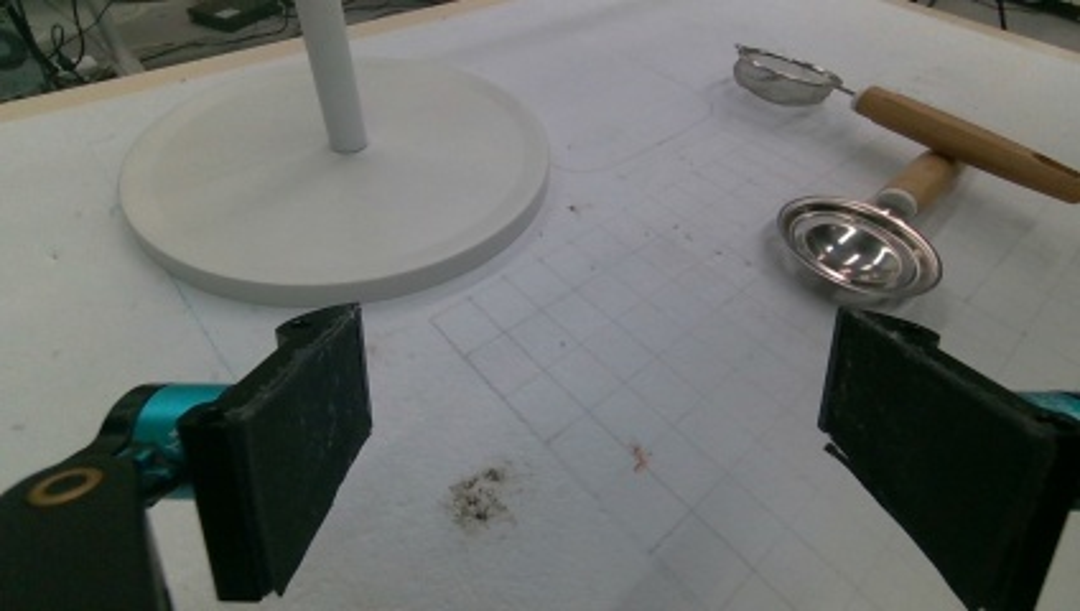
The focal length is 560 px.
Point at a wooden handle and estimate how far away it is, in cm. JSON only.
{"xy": [923, 182], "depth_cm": 28.4}
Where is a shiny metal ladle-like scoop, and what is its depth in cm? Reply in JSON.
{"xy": [780, 80], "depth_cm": 34.1}
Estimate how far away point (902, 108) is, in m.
0.308
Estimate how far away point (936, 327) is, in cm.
23.9
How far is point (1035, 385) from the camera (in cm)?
22.0
